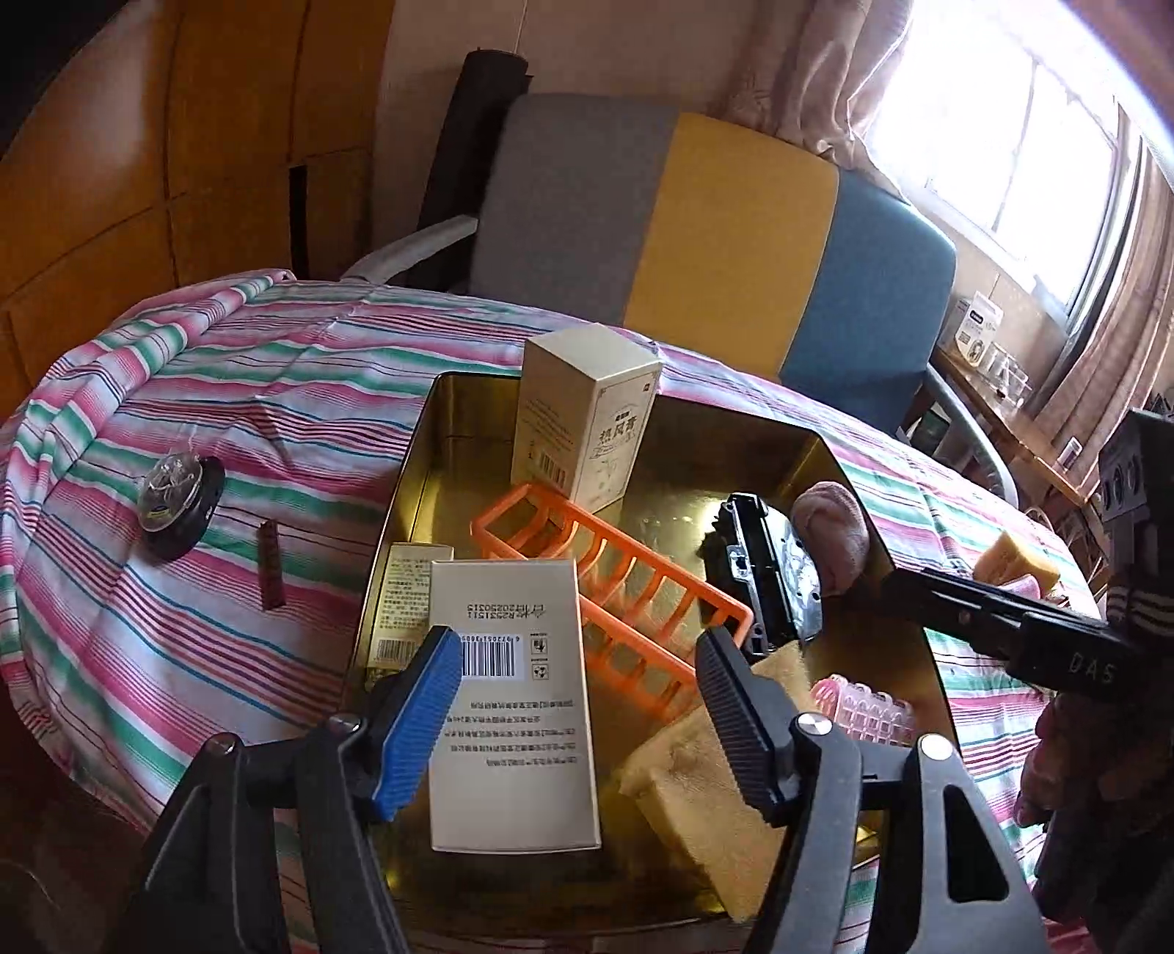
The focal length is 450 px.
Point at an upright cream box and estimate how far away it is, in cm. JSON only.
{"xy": [588, 418], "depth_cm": 19.9}
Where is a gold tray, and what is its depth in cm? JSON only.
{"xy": [469, 411], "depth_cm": 27.1}
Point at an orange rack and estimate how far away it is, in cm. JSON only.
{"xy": [624, 587], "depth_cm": 22.9}
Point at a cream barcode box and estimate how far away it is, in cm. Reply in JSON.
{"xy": [513, 719], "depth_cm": 12.3}
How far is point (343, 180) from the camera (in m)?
0.87
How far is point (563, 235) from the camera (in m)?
0.83
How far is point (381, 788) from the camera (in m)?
0.06
